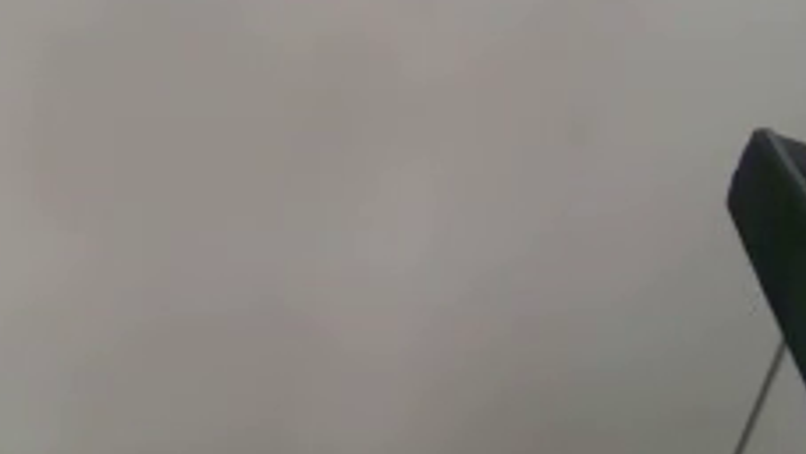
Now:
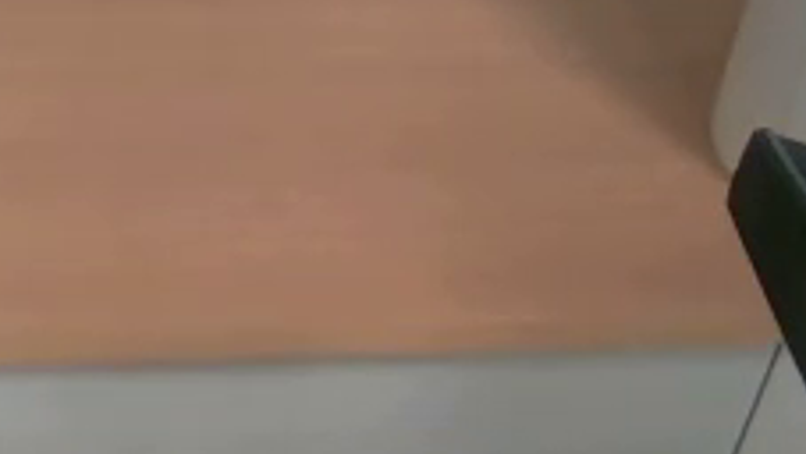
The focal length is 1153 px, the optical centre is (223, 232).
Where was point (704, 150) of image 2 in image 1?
out of view
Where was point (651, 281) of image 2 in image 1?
out of view
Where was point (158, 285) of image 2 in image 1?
out of view
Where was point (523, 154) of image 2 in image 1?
out of view
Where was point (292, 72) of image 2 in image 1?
out of view
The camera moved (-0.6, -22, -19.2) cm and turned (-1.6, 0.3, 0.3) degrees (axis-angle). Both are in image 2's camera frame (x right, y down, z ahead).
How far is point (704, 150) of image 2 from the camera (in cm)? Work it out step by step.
Match in image 1: out of view, so can't triangulate
Depth by eye: about 51.6 cm
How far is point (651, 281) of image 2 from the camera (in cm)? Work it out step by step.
Match in image 1: out of view, so can't triangulate
Depth by eye: about 44.9 cm
